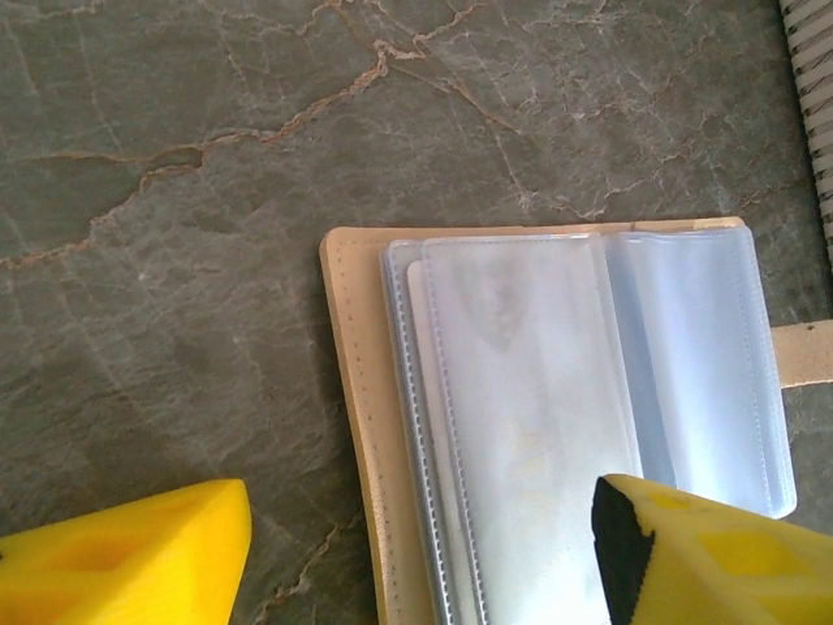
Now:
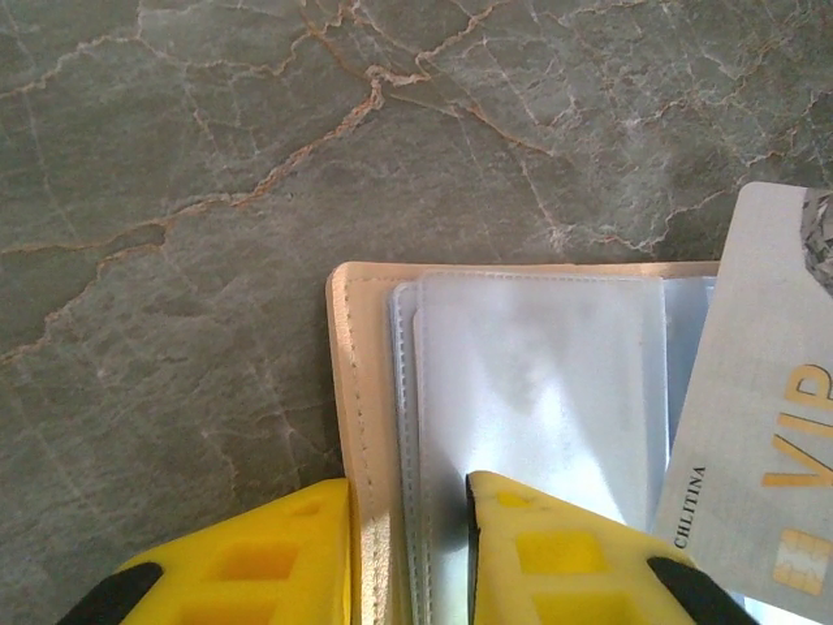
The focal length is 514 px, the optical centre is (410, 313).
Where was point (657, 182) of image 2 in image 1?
[598, 166]
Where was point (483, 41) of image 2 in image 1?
[466, 33]
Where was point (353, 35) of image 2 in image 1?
[363, 12]
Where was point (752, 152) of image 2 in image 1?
[665, 152]
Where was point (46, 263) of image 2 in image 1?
[92, 171]
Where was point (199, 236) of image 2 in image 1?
[233, 163]
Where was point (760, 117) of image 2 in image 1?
[669, 126]
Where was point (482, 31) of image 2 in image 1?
[465, 25]
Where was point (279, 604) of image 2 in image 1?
on the gripper
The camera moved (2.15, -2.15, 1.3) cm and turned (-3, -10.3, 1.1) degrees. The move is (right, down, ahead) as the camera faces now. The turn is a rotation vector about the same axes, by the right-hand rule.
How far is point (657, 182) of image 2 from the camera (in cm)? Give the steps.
Same point in image 1: (598, 166)
Lens distortion: small
Without the rotation = (598, 166) rotated by (3, 10.3, -1.1) degrees = (713, 117)
Shift in y = 117 - 182 = -65 px
Pixels from centre = 117 - 313 = -196 px
Depth = (focal length · move down - pixels from centre · move ahead) / shift = (514 · (-2.15) - (-196) · 1.3) / (-65) = (-1105.1 - (-254.8)) / (-65) = -850.3 / (-65) = 13.1 cm
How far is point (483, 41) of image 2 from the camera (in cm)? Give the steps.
Same point in image 1: (466, 33)
Lens distortion: small
Without the rotation = (466, 33) rotated by (3, 10.3, -1.1) degrees = (560, -16)
Shift in x = 560 - 483 = 77 px
Pixels from centre = 560 - 410 = 150 px
Depth = (focal length · move right - pixels from centre · move ahead) / shift = (514 · 2.15 - 150 · 1.3) / 77 = (1105.1 - 195) / 77 = 910.1 / 77 = 11.8 cm
